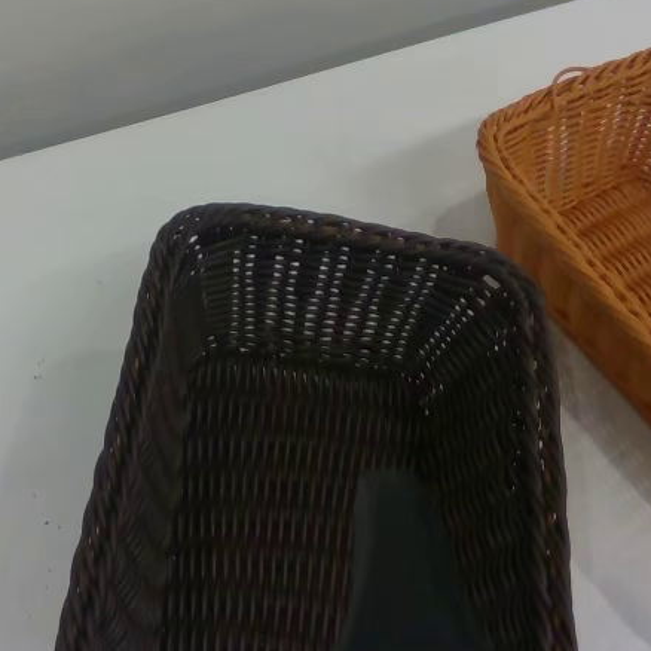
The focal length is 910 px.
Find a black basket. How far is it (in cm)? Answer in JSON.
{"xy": [317, 412], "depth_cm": 52.0}
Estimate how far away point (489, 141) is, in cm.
55.2
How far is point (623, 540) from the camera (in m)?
0.505
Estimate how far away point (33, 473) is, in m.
0.506
